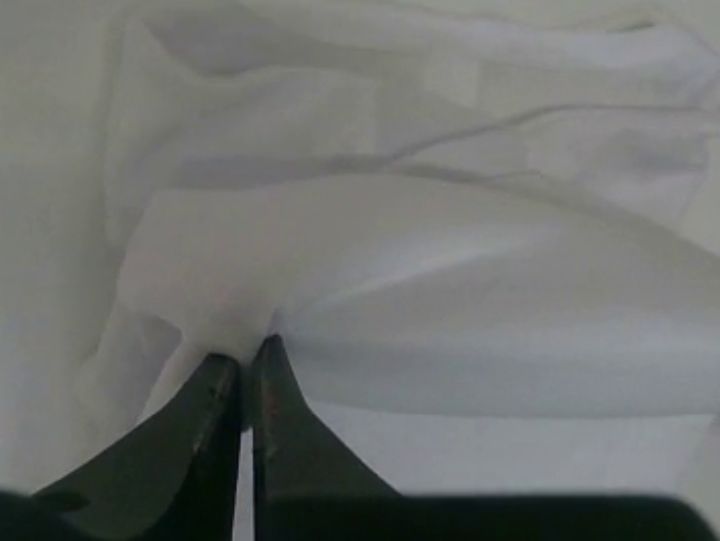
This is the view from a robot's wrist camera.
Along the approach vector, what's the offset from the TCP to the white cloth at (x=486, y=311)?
38 millimeters
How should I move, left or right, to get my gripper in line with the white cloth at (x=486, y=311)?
right
